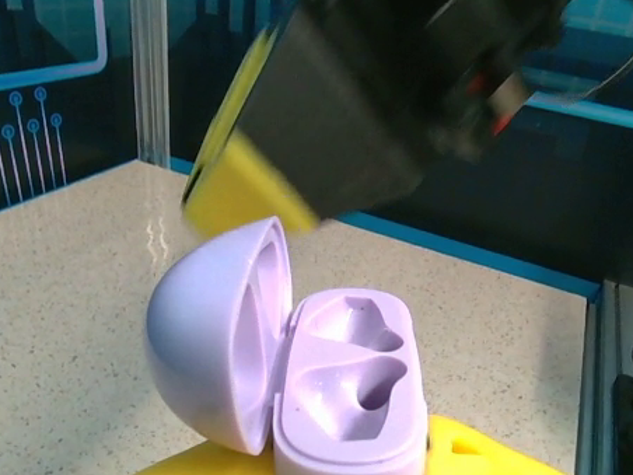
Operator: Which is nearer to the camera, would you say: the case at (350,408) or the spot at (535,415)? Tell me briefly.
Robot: Looks like the case at (350,408).
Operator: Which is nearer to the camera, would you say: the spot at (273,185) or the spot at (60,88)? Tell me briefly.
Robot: Looks like the spot at (273,185).
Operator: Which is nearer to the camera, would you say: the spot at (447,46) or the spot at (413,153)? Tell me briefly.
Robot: Looks like the spot at (447,46).
